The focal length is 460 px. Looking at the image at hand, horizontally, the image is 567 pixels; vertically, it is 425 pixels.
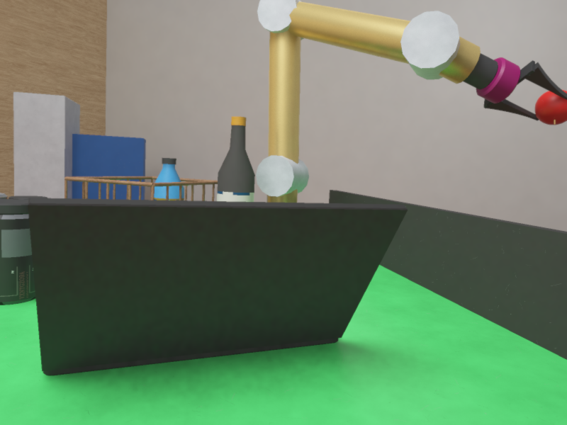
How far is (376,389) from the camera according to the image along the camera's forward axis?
1.438ft

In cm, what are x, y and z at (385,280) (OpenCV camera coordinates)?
(19.4, 12.9, 88.5)

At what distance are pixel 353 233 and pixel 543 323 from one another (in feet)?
1.02

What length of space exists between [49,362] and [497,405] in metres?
0.41

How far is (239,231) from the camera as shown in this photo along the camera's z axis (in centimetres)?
39.1

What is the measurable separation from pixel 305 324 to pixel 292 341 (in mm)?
31

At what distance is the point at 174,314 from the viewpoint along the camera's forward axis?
1.419ft

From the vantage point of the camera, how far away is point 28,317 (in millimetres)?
584

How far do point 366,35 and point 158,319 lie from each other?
2.120 ft

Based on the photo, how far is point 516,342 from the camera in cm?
58.4

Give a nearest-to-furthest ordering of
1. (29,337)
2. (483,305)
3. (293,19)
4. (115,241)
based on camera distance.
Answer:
1. (115,241)
2. (29,337)
3. (483,305)
4. (293,19)

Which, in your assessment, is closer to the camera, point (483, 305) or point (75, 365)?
point (75, 365)

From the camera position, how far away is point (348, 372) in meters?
0.47

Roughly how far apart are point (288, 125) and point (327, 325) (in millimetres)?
583

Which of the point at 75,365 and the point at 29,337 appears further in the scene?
the point at 29,337

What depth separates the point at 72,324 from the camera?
0.40m

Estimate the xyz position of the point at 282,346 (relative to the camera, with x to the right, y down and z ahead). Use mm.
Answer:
(-1, 152, 522)

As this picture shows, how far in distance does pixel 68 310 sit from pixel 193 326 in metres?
0.12

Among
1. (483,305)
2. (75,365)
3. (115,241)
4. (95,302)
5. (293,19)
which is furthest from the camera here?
(293,19)

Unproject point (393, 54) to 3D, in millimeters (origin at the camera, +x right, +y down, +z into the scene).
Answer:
(195, -278, 817)

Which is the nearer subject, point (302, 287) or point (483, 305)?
point (302, 287)

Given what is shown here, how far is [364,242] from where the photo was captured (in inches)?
17.73

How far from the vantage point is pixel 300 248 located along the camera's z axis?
0.43 meters
